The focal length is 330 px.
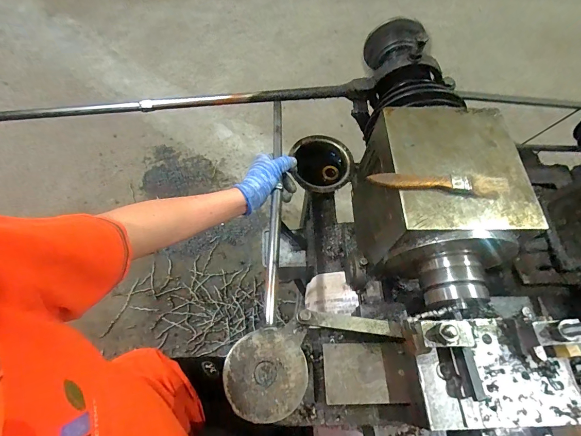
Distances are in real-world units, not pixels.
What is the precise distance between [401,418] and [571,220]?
0.383 meters

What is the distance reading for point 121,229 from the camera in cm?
37.2

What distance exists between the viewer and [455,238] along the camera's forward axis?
1.151ft

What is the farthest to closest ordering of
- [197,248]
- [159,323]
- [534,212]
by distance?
[197,248], [159,323], [534,212]

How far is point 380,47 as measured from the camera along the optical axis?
56.5 centimetres

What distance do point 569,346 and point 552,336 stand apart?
0.131 ft

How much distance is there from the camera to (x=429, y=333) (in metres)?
0.357

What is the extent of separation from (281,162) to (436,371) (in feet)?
1.170

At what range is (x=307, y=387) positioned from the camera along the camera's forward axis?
413 mm

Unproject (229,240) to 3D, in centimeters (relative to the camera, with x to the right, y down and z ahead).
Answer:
(-26.3, 9.4, 141.2)

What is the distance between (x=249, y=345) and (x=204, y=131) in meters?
1.490

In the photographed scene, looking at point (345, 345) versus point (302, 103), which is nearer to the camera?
point (345, 345)

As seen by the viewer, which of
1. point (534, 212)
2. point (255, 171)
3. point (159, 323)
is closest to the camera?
point (534, 212)

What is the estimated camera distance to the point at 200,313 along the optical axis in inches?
50.01

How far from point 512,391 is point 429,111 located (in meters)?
0.341

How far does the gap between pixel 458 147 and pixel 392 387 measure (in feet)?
0.987

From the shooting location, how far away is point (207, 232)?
1.401 meters

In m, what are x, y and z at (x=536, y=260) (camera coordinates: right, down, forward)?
(0.415, 0.072, 0.562)

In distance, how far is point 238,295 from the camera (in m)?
1.301

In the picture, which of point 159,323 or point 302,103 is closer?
point 159,323

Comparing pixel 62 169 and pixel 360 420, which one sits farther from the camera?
pixel 62 169

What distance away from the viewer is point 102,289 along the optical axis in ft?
1.119

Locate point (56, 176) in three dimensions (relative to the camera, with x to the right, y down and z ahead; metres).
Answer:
(-1.088, -0.193, 1.511)
